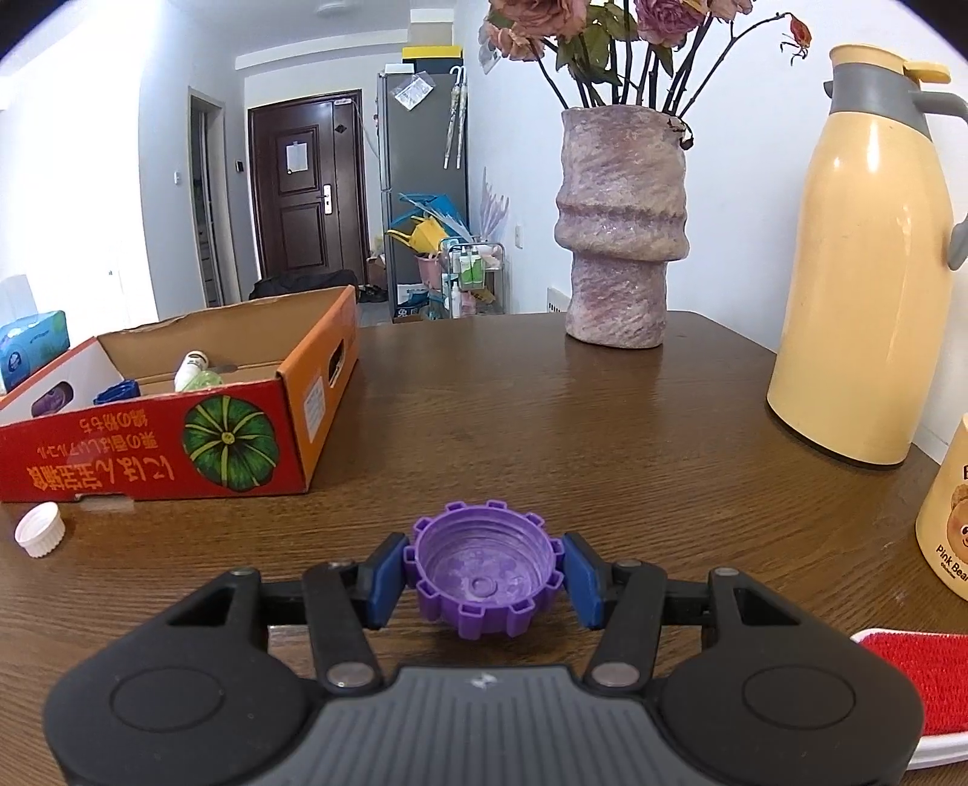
Looking at the picture, what's the actual width of the purple notched bottle cap? No need to be exact.
4 cm
The purple notched bottle cap at x=482, y=566 is how far from the red box at x=253, y=435? No need to be exact.
15 cm
